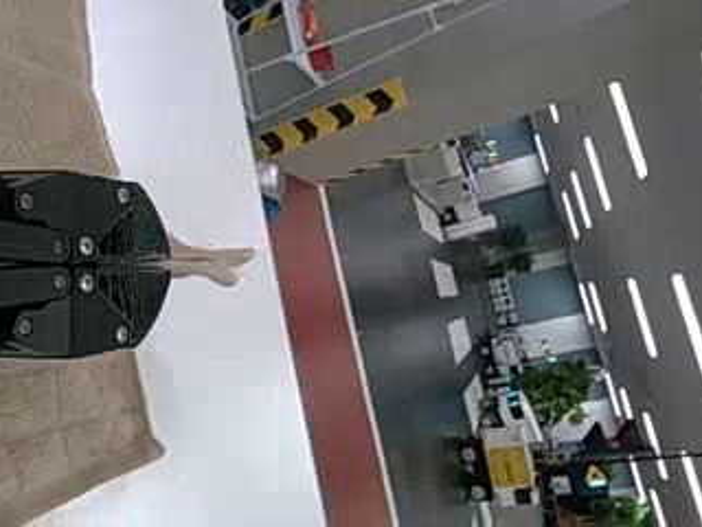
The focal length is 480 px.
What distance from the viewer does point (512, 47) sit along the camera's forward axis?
6.386 feet

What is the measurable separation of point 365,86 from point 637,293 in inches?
265.84

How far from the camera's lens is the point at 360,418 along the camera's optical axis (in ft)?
10.215

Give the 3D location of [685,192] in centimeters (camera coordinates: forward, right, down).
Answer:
(455.4, 311.9, -66.8)

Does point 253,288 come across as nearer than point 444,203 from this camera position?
Yes

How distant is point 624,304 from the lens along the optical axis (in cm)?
846.6

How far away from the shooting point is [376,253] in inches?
167.66

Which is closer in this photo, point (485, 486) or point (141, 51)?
point (141, 51)

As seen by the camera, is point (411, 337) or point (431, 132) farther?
point (411, 337)

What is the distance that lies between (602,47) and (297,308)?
1.940 metres

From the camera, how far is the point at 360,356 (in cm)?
319.0

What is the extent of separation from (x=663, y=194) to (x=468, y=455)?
11.237 ft

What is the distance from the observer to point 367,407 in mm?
3157

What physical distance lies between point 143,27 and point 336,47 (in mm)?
1959

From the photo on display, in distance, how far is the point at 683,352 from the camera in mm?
5999

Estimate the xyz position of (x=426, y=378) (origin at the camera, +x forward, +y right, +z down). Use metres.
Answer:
(4.742, 0.740, 1.136)

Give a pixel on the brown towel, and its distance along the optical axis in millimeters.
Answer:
(12,75), 270 millimeters

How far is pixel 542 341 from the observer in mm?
13019
